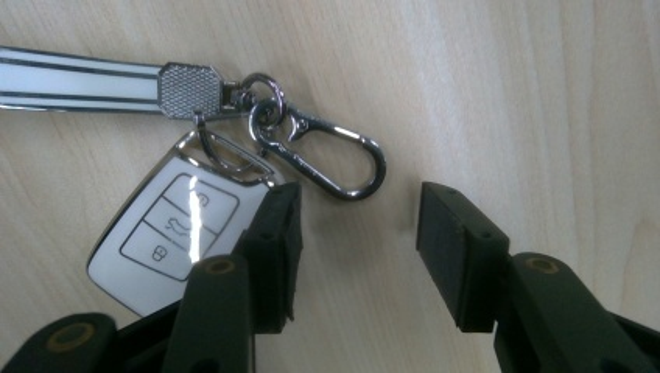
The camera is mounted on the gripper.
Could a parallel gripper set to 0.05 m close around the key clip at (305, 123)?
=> yes
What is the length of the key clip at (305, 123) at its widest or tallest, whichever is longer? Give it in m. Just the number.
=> 0.048
